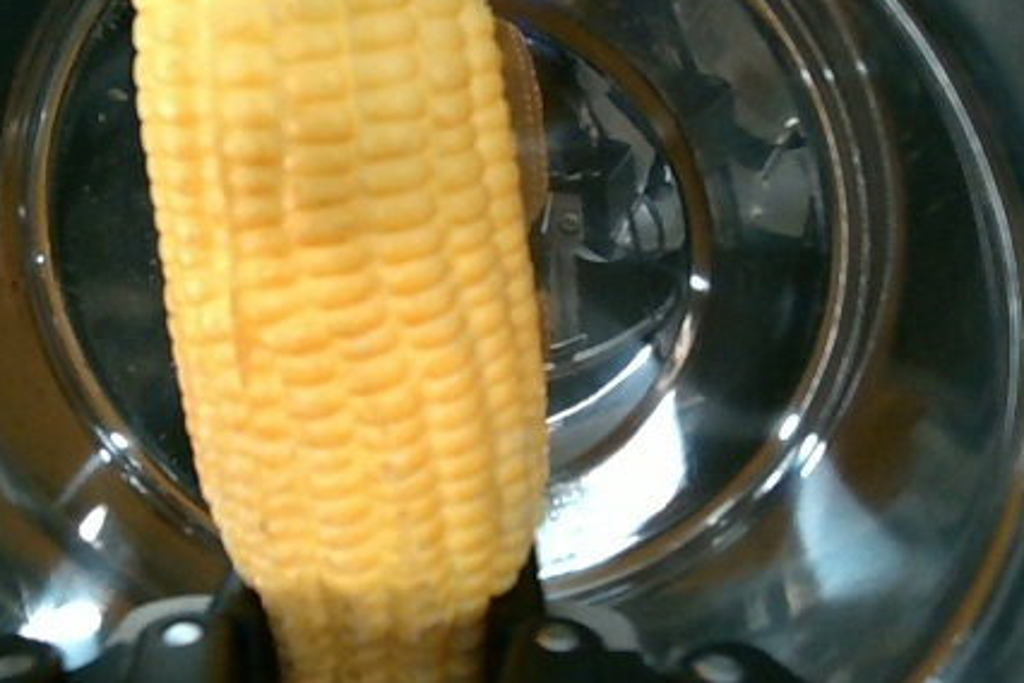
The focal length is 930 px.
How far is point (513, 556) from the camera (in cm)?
12.5
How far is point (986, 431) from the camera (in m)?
0.168
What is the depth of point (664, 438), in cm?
22.2
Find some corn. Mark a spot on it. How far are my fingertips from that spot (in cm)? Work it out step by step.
Where the fingertips would meet: at (399, 566), depth ≈ 16.4 cm
Corn: at (340, 297), depth ≈ 10.2 cm
Forward = object depth − fingertip depth = 10.2 − 16.4 = -6.2 cm
Right of the fingertips ≈ -0.2 cm
Down from the fingertips ≈ -5.2 cm
Distance = √(forward² + right² + down²) = √((-6.2)² + (-0.2)² + (-5.2)²) = 8.1 cm
